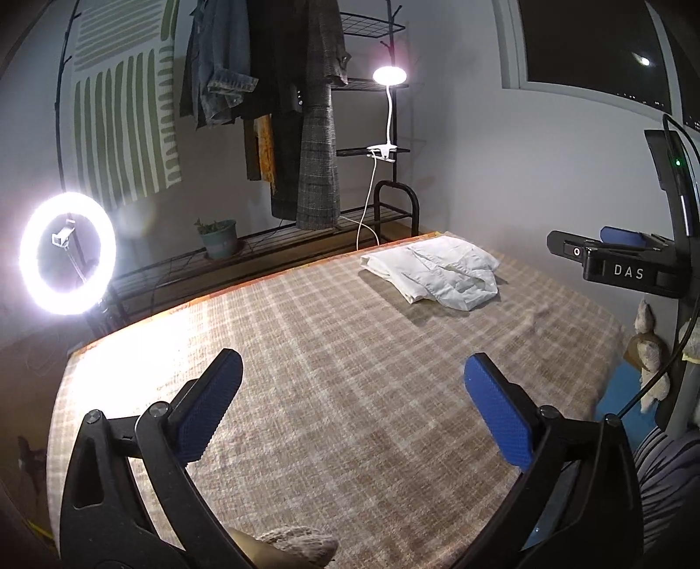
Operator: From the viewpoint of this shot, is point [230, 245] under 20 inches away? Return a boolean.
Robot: False
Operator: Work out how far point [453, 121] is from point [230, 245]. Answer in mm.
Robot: 1241 millimetres.
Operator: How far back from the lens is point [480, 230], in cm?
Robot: 128.0 centimetres.
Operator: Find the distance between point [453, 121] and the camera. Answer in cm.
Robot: 116.8 centimetres.
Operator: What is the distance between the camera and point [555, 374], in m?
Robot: 0.312 metres.
